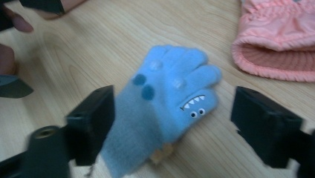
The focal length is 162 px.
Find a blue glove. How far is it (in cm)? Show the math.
Location: (167, 100)
Edges: (104, 160), (205, 54)
Size in the image = sqrt((205 - 104)^2 + (160 - 54)^2) = 146 px
Real size ≈ 14.3 cm
Distance = focal length * real size / size in the image = 162 * 14.3 / 146 = 15.9 cm
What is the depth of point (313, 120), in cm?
13.7
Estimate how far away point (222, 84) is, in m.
0.16
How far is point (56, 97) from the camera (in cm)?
18.6
